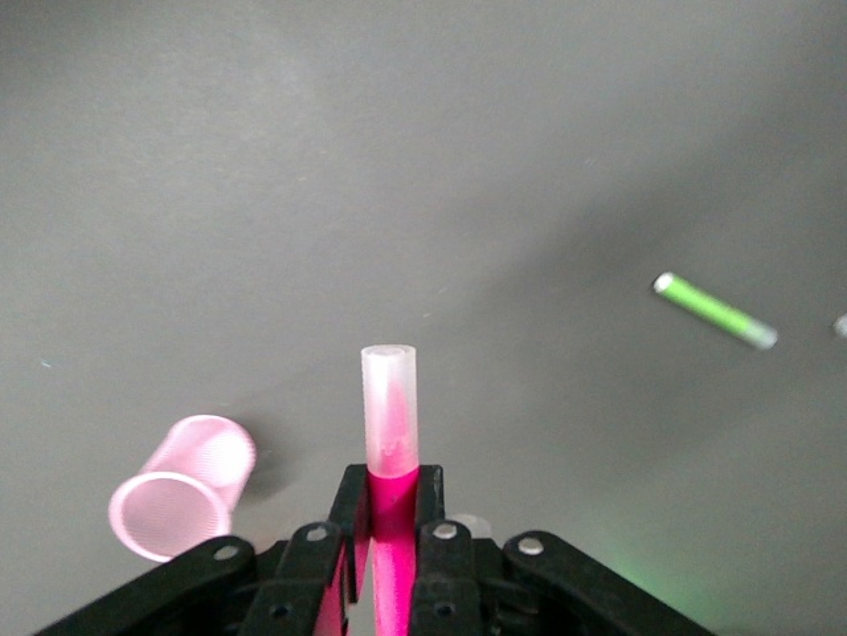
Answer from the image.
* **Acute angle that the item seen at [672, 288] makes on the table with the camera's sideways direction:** 27 degrees
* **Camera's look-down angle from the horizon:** 71 degrees
